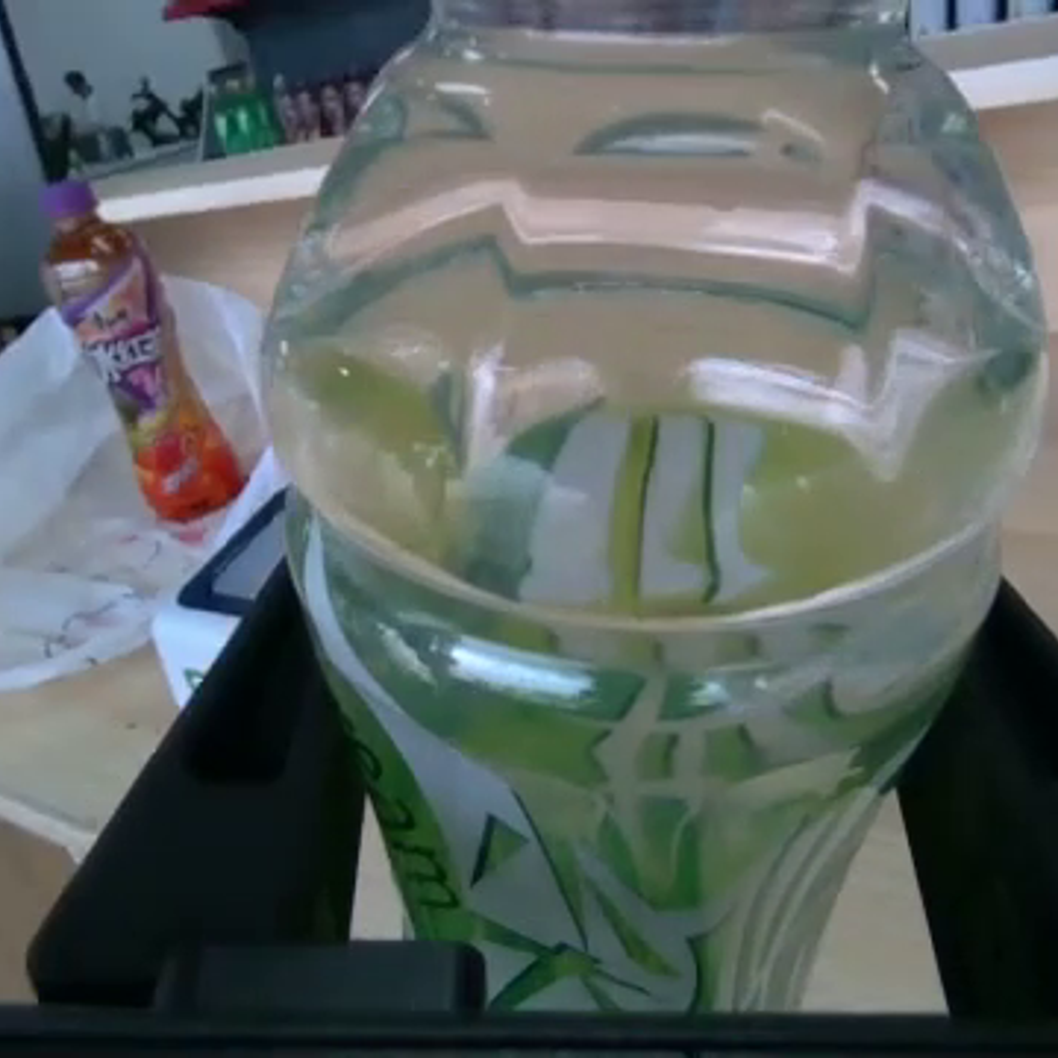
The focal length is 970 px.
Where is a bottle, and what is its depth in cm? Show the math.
Pixel: (101, 274)
Opposite edges: (96, 366), (176, 328)
Span in pixels = sqrt((176 - 96)^2 + (366 - 328)^2) = 89 px
Actual span ≈ 5.4 cm
Distance from the camera = focal length * actual span / span in pixels = 970 * 5.4 / 89 = 58.9 cm
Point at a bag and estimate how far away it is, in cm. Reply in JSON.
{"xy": [16, 586], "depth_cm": 61.0}
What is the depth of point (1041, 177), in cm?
53.4
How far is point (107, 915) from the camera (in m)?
0.068
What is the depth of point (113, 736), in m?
0.477
